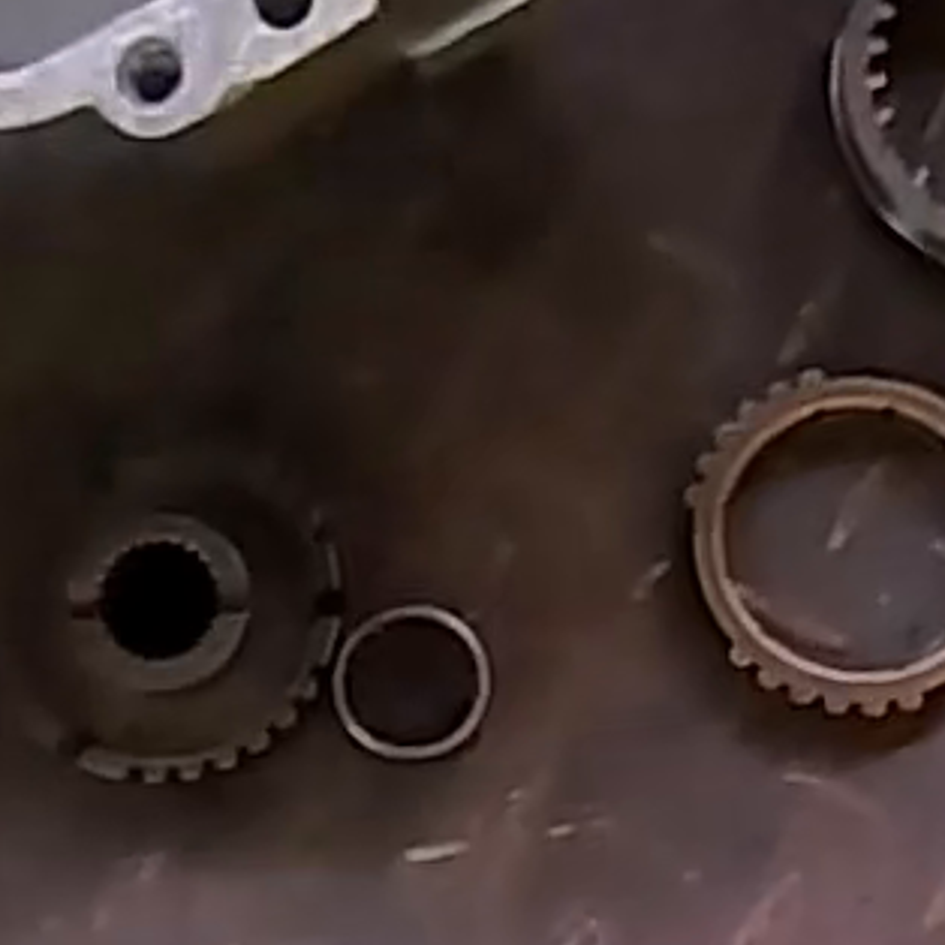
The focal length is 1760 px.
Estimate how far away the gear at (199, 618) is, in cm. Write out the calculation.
Edges: (185, 455), (185, 783)
Real size ≈ 6.5 cm
Size in the image = 783 − 455 = 328 px
Depth = focal length × real size / size in the image = 1760 × 6.5 / 328 = 34.9 cm
